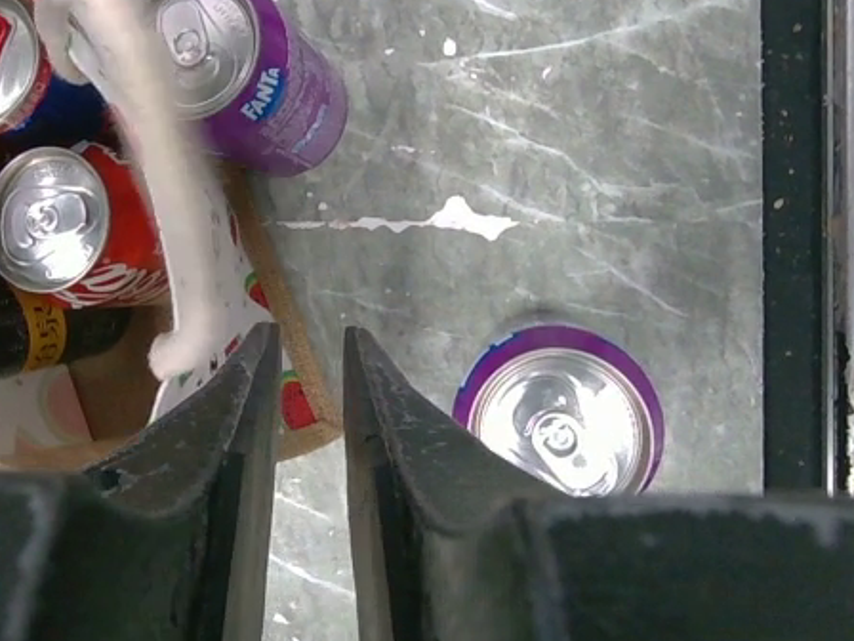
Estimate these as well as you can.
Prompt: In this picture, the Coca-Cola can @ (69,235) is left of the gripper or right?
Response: Left.

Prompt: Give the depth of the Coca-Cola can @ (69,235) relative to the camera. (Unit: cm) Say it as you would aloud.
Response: Twenty-seven centimetres.

